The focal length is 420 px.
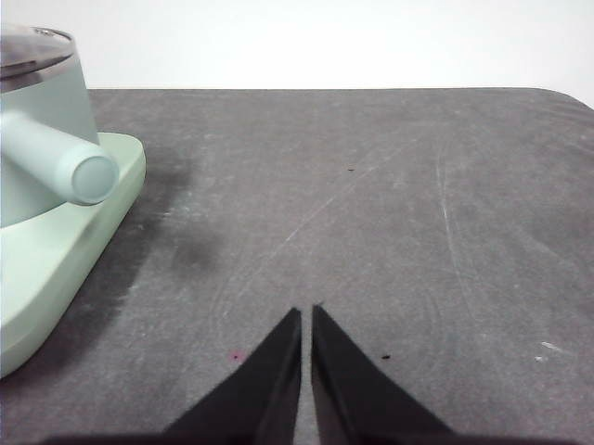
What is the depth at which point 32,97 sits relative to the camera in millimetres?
246

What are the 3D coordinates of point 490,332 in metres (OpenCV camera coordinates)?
(0.118, 0.071, 0.268)

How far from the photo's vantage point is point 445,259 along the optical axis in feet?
1.07

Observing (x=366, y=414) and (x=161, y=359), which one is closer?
(x=366, y=414)

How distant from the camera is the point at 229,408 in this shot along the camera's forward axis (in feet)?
0.24

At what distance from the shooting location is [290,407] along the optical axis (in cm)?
9.7

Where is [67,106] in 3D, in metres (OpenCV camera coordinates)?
(-0.154, -0.075, 0.273)

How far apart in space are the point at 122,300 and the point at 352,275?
16.2cm

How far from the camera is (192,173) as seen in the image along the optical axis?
1.442 feet

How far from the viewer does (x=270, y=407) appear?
0.07 meters

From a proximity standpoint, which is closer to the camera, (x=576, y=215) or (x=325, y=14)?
(x=576, y=215)

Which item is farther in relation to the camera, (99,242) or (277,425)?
(99,242)

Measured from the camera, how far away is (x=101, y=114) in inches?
22.89

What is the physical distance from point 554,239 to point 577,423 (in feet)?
0.57

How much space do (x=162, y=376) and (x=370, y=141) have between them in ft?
1.22

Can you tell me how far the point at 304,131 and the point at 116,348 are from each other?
0.36 meters

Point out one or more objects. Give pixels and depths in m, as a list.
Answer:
- steamer (37, 139): 0.220 m

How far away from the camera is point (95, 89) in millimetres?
675
